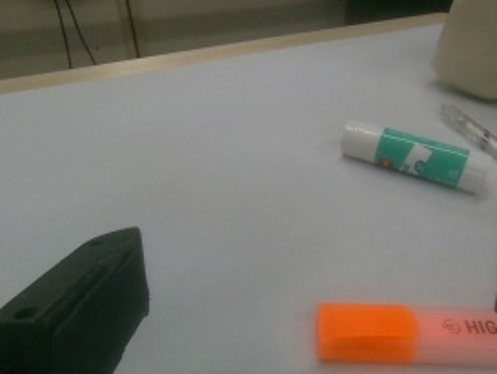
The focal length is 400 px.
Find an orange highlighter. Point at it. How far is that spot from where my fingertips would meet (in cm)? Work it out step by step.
Where the fingertips would meet: at (316, 245), depth ≈ 11.4 cm
Orange highlighter: at (374, 332), depth ≈ 16.4 cm
Ahead = object depth - fingertip depth = 16.4 - 11.4 = 5.0 cm
Right of the fingertips ≈ 2.9 cm
Down from the fingertips ≈ 4.0 cm
Straight-line distance = √(ahead² + right² + down²) = √(5.0² + 2.9² + 4.0²) = 7.0 cm
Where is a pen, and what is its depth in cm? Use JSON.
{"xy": [457, 119], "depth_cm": 32.5}
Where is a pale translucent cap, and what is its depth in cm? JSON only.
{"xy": [361, 137], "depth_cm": 27.3}
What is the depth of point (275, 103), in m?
0.351
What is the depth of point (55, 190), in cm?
25.0
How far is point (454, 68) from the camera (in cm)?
36.2
